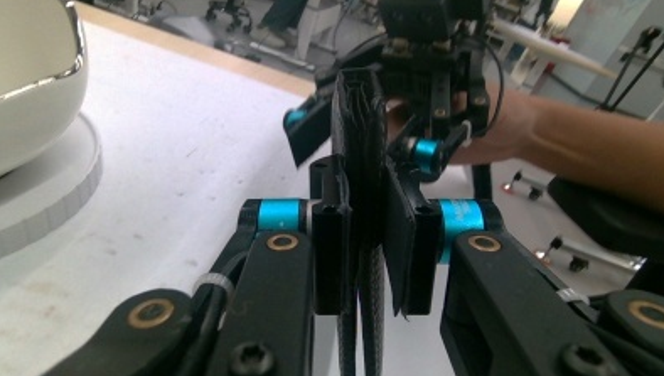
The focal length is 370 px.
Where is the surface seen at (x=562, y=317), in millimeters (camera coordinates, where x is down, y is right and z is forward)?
(19, 34, 54)

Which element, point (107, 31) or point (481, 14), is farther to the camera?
point (107, 31)

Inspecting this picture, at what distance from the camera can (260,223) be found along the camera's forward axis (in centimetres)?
8.6

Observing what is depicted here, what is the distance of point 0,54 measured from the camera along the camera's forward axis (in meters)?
0.182

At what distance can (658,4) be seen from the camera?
2.979 metres

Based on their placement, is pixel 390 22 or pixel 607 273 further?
pixel 607 273

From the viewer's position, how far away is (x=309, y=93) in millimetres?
436

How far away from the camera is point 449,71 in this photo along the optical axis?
215 millimetres

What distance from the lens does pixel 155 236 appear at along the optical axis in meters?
0.192

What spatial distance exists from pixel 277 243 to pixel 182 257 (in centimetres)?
13.4

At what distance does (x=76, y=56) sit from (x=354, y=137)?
0.158 metres

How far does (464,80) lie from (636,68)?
11.090 ft

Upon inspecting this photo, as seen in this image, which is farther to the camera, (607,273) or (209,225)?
(607,273)

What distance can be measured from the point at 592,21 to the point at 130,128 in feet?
13.893

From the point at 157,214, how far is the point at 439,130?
0.527 ft

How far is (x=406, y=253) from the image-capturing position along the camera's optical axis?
8.1 centimetres

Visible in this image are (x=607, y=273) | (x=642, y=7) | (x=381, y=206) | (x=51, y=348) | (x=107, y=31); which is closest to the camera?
(x=381, y=206)

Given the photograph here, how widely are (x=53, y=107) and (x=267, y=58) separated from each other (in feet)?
8.349

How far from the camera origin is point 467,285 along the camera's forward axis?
0.221ft

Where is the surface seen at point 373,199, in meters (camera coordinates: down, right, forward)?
(0.003, 0.011, 0.097)

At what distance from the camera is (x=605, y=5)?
10.601ft

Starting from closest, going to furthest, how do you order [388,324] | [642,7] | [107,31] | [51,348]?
[51,348] → [388,324] → [107,31] → [642,7]

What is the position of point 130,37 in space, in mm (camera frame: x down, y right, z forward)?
(-167, -223, 399)
